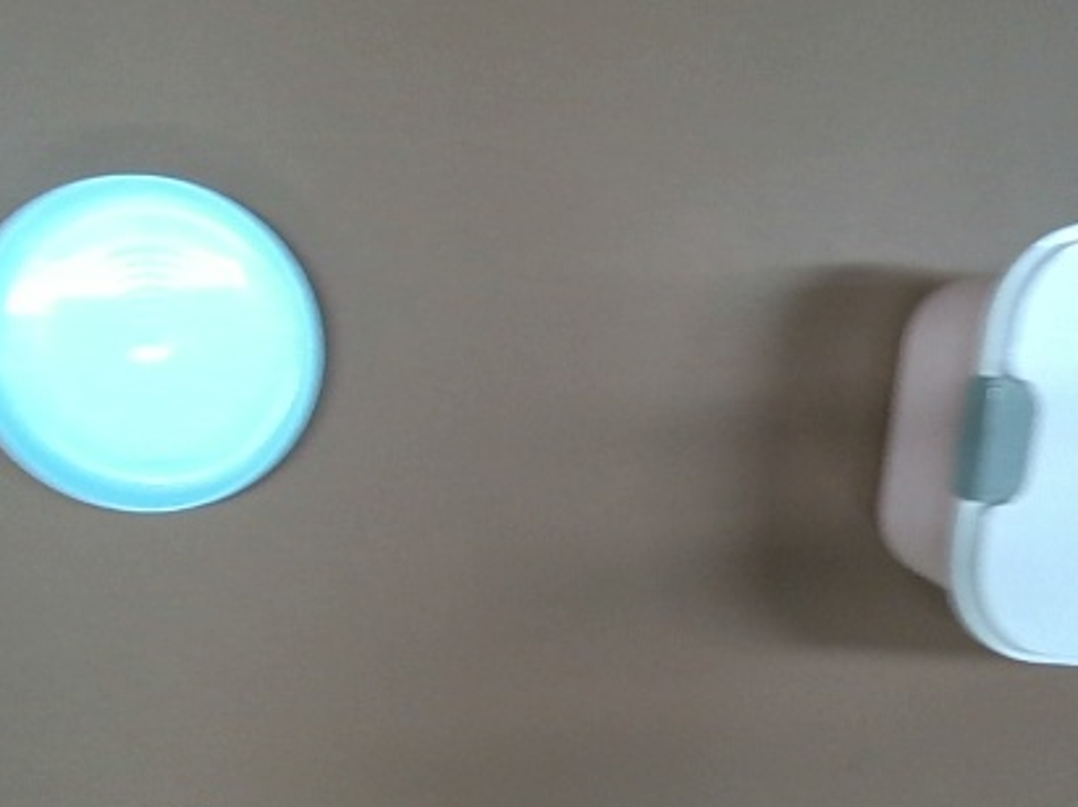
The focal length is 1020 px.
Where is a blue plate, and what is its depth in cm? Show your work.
Pixel: (140, 341)
Edges: (140, 176), (140, 512)
Span in the image = 512 - 176 = 336 px
Real span ≈ 18.6 cm
Distance = focal length · real span / span in the image = 1020 · 18.6 / 336 = 56.5 cm
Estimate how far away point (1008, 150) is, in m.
0.664
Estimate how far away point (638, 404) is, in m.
0.639
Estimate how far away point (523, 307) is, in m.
0.617
